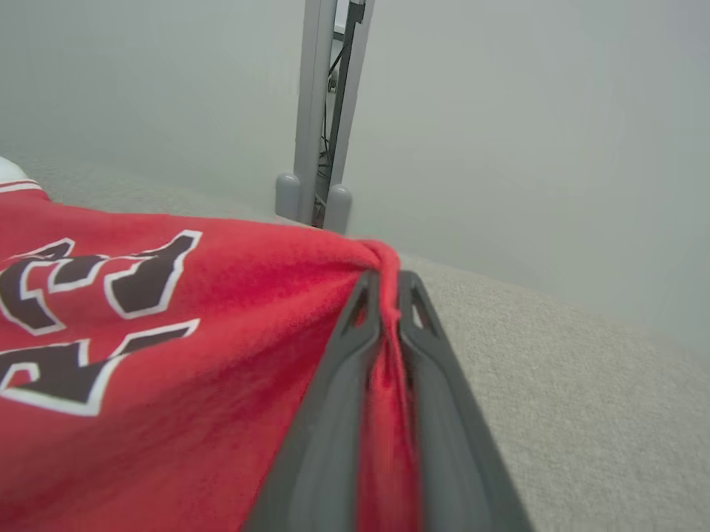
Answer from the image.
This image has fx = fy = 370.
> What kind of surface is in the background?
A speckled grey surface
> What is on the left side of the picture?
Red fabric with dark, white-edged lettering
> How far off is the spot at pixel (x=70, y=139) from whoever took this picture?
632 mm
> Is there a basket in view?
No, there isn't one
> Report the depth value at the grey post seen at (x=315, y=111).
519 mm
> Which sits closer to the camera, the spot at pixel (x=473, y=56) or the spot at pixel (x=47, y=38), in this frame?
the spot at pixel (x=473, y=56)
